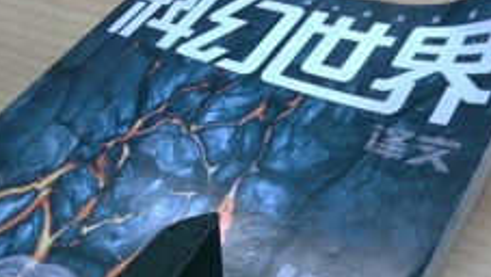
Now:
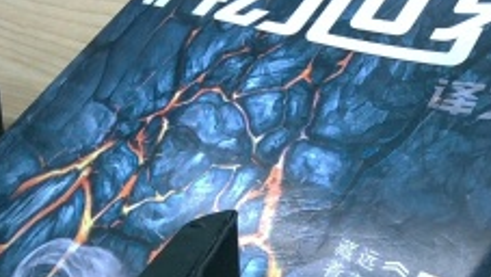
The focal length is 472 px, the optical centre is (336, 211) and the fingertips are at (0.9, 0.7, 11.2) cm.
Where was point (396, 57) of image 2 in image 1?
[340, 102]
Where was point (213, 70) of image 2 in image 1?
[173, 102]
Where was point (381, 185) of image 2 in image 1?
[321, 217]
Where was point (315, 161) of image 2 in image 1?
[263, 192]
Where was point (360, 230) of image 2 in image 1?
[300, 257]
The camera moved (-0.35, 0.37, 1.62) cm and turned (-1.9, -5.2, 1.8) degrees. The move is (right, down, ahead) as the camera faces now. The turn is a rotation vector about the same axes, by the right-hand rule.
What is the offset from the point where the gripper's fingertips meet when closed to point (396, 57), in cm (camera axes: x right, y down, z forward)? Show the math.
Match in image 1: (340, 102)
Lens distortion: small
With the camera's turn undone = (340, 102) rotated by (1.9, 5.2, -1.8) degrees = (379, 84)
Disparity in y = 84 - 57 = 27 px
Pixels from centre = 84 - 211 = -127 px
Depth = (focal length × move down - pixels from centre × move ahead) / disparity = (472 × 0.37 - (-127) × 1.62) / 27 = (174.64 - (-205.74)) / 27 = 380.38 / 27 = 14.1 cm
Right of the camera = (x - centre x) × depth / focal length = (396 - 336) × 14.1 / 472 = 1.8 cm
Down from the camera = (y - centre y) × depth / focal length = (57 - 211) × 14.1 / 472 = -4.6 cm
Offset = (right, down, depth) - fingertips = (1.8, -4.6, 14.1) - (0.9, 0.7, 11.2) = (0.9, -5.3, 2.9) cm
If I closed now, would that point be between the fingertips? no
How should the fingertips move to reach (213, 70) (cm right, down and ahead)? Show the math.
Match in image 1: (173, 102)
Lens distortion: small
With the camera's turn undone = (173, 102) rotated by (1.9, 5.2, -1.8) degrees = (215, 93)
Disparity in y = 93 - 70 = 23 px
Pixels from centre = 93 - 211 = -118 px
Depth = (focal length × move down - pixels from centre × move ahead) / disparity = (472 × 0.37 - (-118) × 1.62) / 23 = (174.64 - (-191.16)) / 23 = 365.8 / 23 = 15.9 cm
Right of the camera = (x - centre x) × depth / focal length = (213 - 336) × 15.9 / 472 = -4.1 cm
Down from the camera = (y - centre y) × depth / focal length = (70 - 211) × 15.9 / 472 = -4.7 cm
Offset = (right, down, depth) - fingertips = (-4.1, -4.7, 15.9) - (0.9, 0.7, 11.2) = (-5.0, -5.4, 4.7) cm
If I closed now, would that point be between the fingertips? no
